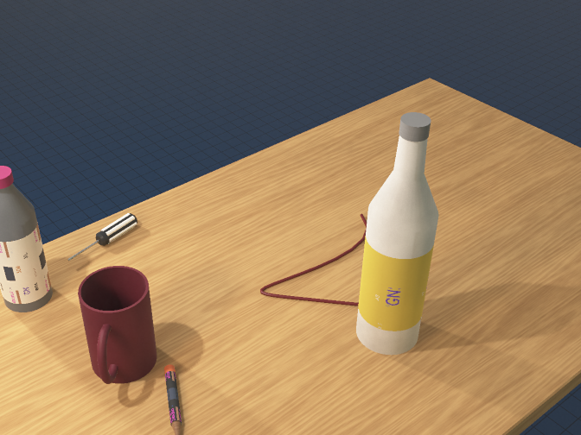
The z-distance from the camera to the bottle at column 15, row 243 is 91 cm.
The marker at column 173, row 399 lies at roughly 86 cm from the camera.
Comparing the mug at column 118, row 326 with the screwdriver at column 112, row 231, the object at greater depth is the screwdriver.
The estimated distance from the mug at column 118, row 326 to the screwdriver at column 112, row 231 is 28 cm.
Between the point at column 162, row 293 and the point at column 106, row 327, the one more in the foreground is the point at column 106, row 327.
The camera is separated from the point at column 381, row 294 by 88 cm.
Of the point at column 222, row 394 and the point at column 96, row 158, nearest the camera position is the point at column 222, row 394.
In camera coordinates, the point at column 36, row 299 has a depth of 97 cm.
